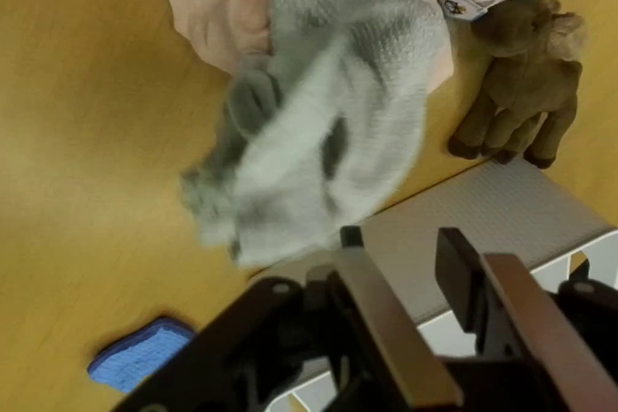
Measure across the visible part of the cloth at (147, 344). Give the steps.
Actual size ≈ 11.4 cm
Edges: (102, 382), (176, 320)
Size in pixels = √((176 - 102)² + (382 - 320)²) = 97 px
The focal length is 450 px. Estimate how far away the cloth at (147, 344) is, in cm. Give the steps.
Distance from the camera = focal length · actual size / size in pixels = 450 · 11.4 / 97 = 52.9 cm
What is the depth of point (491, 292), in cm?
12.2
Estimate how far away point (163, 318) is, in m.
0.526
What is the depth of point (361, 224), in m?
0.518
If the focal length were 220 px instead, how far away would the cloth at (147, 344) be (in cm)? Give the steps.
Distance from the camera = focal length · actual size / size in pixels = 220 · 11.4 / 97 = 25.9 cm
